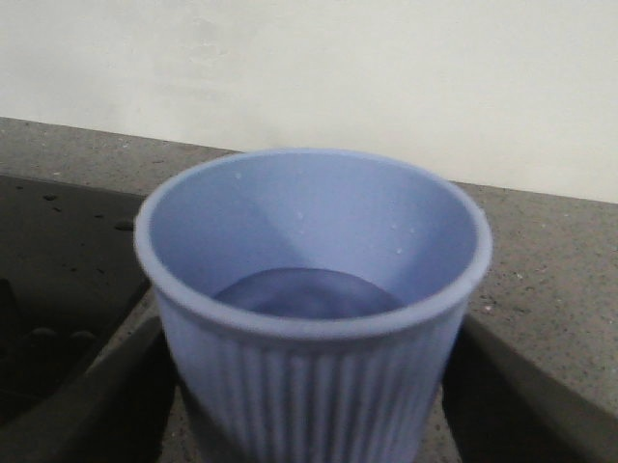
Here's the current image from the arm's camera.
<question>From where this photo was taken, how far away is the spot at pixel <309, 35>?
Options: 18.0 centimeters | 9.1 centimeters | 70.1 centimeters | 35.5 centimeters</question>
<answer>35.5 centimeters</answer>
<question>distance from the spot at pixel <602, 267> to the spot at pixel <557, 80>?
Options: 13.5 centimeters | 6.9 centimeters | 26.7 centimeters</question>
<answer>13.5 centimeters</answer>
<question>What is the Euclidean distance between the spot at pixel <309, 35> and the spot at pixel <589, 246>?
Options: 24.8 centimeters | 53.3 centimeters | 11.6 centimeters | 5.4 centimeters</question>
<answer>24.8 centimeters</answer>
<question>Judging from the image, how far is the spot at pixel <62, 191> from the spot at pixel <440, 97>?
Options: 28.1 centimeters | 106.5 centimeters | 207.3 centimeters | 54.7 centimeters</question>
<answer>28.1 centimeters</answer>
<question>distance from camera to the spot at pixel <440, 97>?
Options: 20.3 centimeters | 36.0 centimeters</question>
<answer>36.0 centimeters</answer>
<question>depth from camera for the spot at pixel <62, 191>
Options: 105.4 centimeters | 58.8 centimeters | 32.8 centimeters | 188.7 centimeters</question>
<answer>32.8 centimeters</answer>
